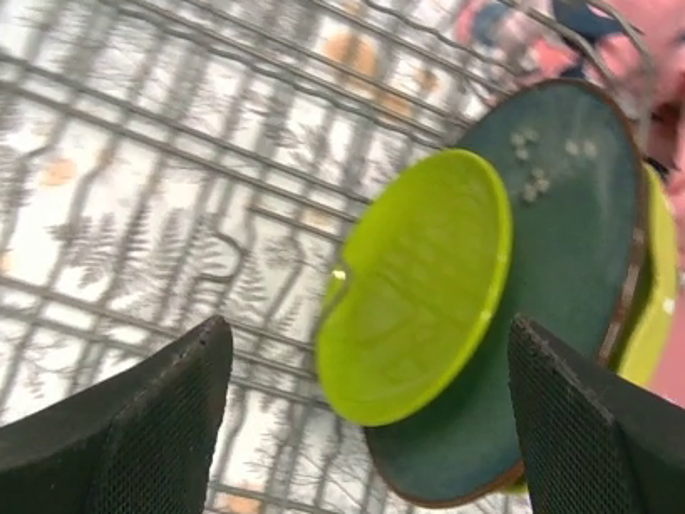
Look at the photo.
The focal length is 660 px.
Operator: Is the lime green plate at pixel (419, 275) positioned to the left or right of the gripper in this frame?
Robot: right
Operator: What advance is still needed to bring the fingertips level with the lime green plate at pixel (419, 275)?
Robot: 13.4 centimeters
